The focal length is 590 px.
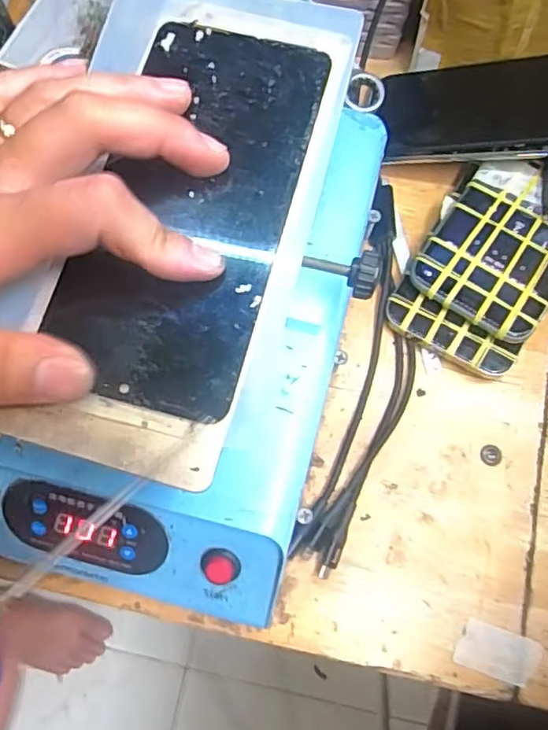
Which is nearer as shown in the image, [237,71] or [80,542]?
[237,71]

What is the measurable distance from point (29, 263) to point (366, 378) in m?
0.20

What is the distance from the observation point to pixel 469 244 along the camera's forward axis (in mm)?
331

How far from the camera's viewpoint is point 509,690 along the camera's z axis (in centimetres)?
28.9

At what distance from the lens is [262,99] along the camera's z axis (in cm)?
22.8

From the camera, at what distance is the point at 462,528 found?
0.31 m

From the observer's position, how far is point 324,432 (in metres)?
0.33

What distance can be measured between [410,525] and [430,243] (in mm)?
158

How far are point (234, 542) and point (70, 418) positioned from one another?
0.303ft

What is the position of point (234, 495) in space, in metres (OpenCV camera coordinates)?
(-0.016, 0.053, 0.239)

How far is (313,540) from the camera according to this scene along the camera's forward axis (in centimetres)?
30.5

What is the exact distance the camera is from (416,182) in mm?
368

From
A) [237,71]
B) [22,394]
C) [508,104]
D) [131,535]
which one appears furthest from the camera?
[508,104]

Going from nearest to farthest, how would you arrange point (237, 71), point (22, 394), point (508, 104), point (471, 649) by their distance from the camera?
1. point (22, 394)
2. point (237, 71)
3. point (471, 649)
4. point (508, 104)

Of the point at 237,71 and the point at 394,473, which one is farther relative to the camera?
the point at 394,473

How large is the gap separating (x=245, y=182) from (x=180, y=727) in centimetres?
92.7

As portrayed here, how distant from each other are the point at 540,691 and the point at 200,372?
0.24m

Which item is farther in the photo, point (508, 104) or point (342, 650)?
point (508, 104)

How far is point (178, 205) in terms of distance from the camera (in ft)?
0.71

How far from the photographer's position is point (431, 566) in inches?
12.09

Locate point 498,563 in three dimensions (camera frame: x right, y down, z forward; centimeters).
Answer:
(11.7, 10.4, 30.6)

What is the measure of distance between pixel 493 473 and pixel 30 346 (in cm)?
24.5

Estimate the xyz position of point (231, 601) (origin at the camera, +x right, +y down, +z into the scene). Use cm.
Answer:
(-1.9, 10.5, 25.9)
